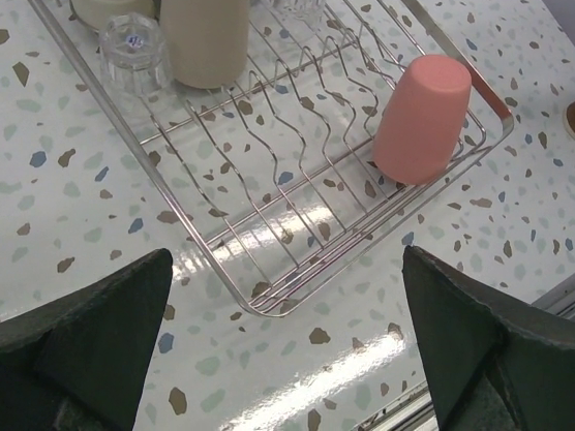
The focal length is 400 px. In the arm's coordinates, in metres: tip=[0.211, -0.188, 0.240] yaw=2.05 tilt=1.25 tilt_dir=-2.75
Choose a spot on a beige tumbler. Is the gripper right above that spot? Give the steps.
Beige tumbler: at (204, 17)
Going straight down, the gripper lands at: (228, 311)
Gap right in the image ≈ -0.047 m
Gap up in the image ≈ 0.214 m
Image right, in the arm's axes = (cos(yaw), sin(yaw)) = (cos(2.05), sin(2.05)) = (-0.461, 0.887)
Image up, in the arm's axes = (-sin(yaw), cos(yaw)) = (-0.887, -0.461)
Move = gap right * image right + gap up * image up = -0.047 * (-0.461, 0.887) + 0.214 * (-0.887, -0.461) = (-0.168, -0.140) m
Goal = tip + move = (0.211, -0.188) + (-0.168, -0.140) = (0.043, -0.328) m
Distance to move = sqrt((-0.168)^2 + (-0.140)^2) = 0.219 m
Lined up (within 0.02 m)? 0.219 >= 0.02, so no
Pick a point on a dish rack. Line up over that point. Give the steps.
Dish rack: at (259, 162)
Going straight down, the gripper lands at: (228, 311)
Gap right in the image ≈ 0.020 m
Gap up in the image ≈ 0.146 m
Image right, in the arm's axes = (cos(yaw), sin(yaw)) = (cos(2.05), sin(2.05)) = (-0.461, 0.887)
Image up, in the arm's axes = (-sin(yaw), cos(yaw)) = (-0.887, -0.461)
Move = gap right * image right + gap up * image up = 0.020 * (-0.461, 0.887) + 0.146 * (-0.887, -0.461) = (-0.139, -0.050) m
Goal = tip + move = (0.211, -0.188) + (-0.139, -0.050) = (0.072, -0.238) m
Distance to move = sqrt((-0.139)^2 + (-0.050)^2) = 0.148 m
Lined up to begin with (within 0.02 m)? 0.148 >= 0.02, so no
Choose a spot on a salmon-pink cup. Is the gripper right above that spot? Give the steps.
Salmon-pink cup: at (420, 128)
Going straight down, the gripper lands at: (228, 311)
Gap right in the image ≈ 0.140 m
Gap up in the image ≈ 0.142 m
Image right, in the arm's axes = (cos(yaw), sin(yaw)) = (cos(2.05), sin(2.05)) = (-0.461, 0.887)
Image up, in the arm's axes = (-sin(yaw), cos(yaw)) = (-0.887, -0.461)
Move = gap right * image right + gap up * image up = 0.140 * (-0.461, 0.887) + 0.142 * (-0.887, -0.461) = (-0.190, 0.059) m
Goal = tip + move = (0.211, -0.188) + (-0.190, 0.059) = (0.021, -0.129) m
Distance to move = sqrt((-0.190)^2 + 0.059^2) = 0.199 m
Lined up (within 0.02 m)? 0.199 >= 0.02, so no
